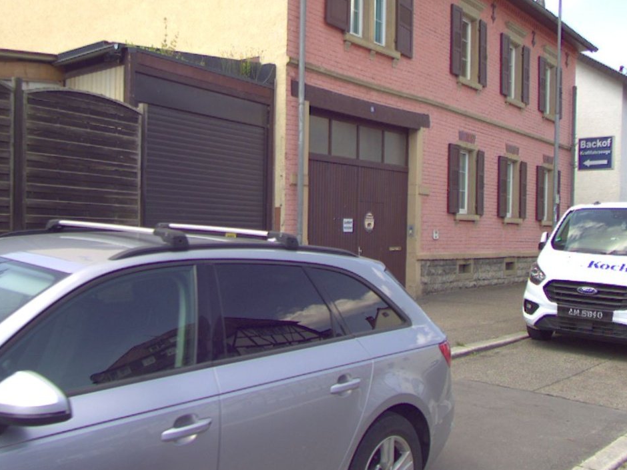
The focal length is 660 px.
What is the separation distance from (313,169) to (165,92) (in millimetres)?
3608

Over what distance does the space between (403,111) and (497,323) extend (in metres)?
5.16

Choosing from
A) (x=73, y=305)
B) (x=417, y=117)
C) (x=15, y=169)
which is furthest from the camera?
(x=417, y=117)

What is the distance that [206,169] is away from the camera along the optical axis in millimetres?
9664

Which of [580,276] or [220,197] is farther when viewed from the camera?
[220,197]

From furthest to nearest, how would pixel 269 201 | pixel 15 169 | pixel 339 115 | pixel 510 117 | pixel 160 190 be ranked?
pixel 510 117 → pixel 339 115 → pixel 269 201 → pixel 160 190 → pixel 15 169

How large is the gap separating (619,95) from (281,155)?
20.6 metres

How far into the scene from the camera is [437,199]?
50.1 feet

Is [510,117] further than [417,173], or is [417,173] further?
[510,117]

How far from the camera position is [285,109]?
1089cm

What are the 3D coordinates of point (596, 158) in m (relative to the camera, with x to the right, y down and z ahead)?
(8.69, -2.32, 22.28)

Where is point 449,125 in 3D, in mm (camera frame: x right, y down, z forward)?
(3016, -2411, 15687)

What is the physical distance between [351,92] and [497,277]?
774 centimetres

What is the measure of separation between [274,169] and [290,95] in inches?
47.3

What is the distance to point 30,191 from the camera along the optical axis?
6981 mm

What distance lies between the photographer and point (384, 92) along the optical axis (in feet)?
43.8

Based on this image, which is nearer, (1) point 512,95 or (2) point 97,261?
(2) point 97,261

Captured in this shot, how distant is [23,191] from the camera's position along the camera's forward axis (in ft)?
22.6

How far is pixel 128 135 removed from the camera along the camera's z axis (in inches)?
320

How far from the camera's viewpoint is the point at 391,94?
13.6m

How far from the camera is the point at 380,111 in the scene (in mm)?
13241

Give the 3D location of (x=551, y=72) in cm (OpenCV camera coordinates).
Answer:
(716, -479, 2161)

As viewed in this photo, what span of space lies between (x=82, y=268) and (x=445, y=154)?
1394 cm
